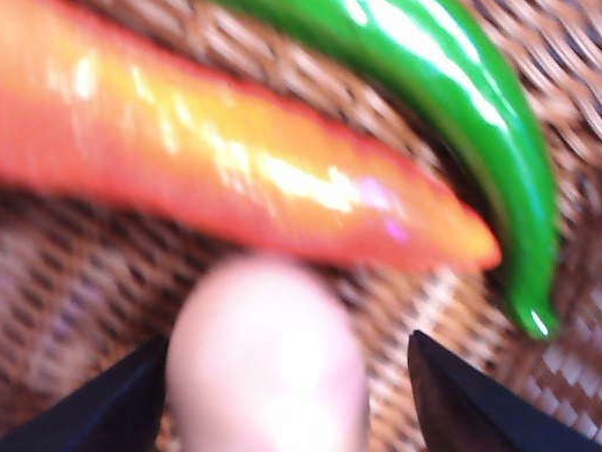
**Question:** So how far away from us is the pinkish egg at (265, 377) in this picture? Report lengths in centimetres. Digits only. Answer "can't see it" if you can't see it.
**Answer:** 9.7

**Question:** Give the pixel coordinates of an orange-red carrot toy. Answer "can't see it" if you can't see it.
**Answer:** (179, 152)

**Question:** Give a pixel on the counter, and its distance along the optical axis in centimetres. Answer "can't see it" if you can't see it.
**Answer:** can't see it

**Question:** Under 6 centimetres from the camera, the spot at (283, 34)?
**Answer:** No.

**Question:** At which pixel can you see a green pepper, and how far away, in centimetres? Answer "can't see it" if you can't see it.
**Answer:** (432, 72), 10.7 centimetres

